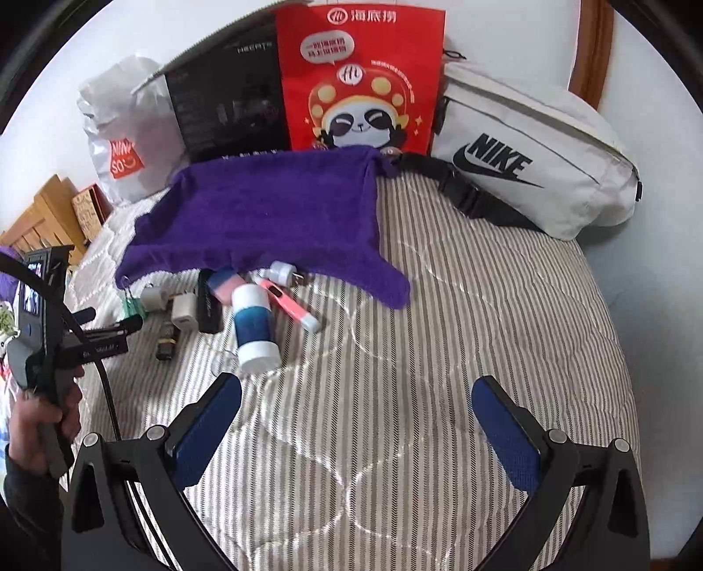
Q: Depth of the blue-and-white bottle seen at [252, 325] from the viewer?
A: Roughly 21.3 cm.
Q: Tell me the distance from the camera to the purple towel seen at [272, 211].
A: Roughly 33.2 cm.
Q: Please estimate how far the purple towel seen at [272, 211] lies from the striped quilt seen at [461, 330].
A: Roughly 27.1 cm.
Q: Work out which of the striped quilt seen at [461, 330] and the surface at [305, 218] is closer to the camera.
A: The striped quilt seen at [461, 330].
